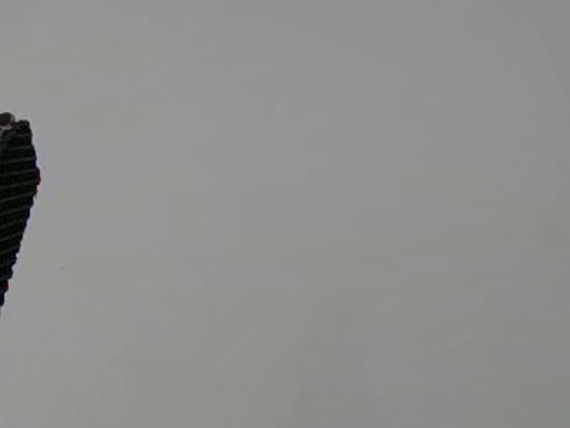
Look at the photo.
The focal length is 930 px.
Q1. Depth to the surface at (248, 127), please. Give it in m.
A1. 0.358 m.

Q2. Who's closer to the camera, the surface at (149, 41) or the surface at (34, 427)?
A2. The surface at (34, 427) is closer to the camera.

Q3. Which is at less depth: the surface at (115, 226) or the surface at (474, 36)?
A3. That would be the surface at (115, 226).

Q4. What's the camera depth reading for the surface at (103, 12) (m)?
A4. Maybe 0.417 m.

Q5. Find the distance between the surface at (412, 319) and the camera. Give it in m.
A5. That's 0.290 m.

